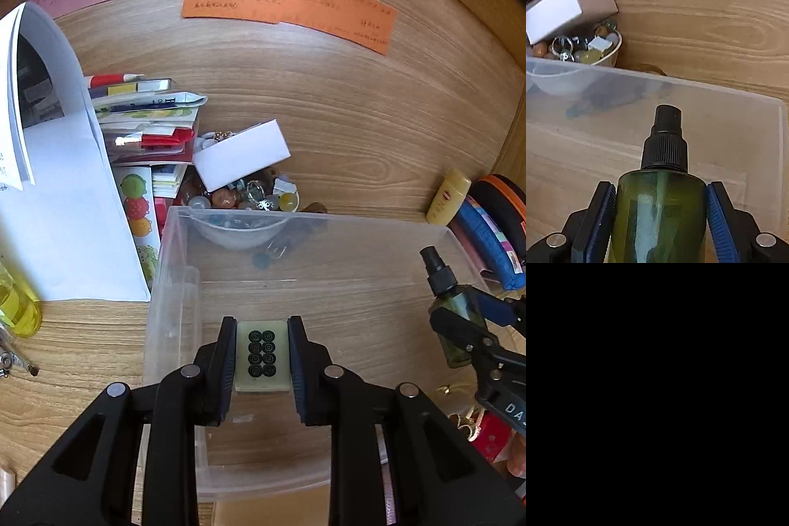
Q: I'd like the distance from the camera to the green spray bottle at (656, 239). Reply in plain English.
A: Maybe 92mm.
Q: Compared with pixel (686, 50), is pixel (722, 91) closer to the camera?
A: yes
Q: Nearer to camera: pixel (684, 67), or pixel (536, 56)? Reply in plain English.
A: Pixel (536, 56) is closest.
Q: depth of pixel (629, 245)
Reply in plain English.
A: Somewhere near 93mm.
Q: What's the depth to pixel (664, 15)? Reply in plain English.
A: Maybe 266mm.
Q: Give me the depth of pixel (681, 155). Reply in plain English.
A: Around 120mm.
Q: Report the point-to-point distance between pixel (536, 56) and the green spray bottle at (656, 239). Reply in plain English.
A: My estimate is 217mm.
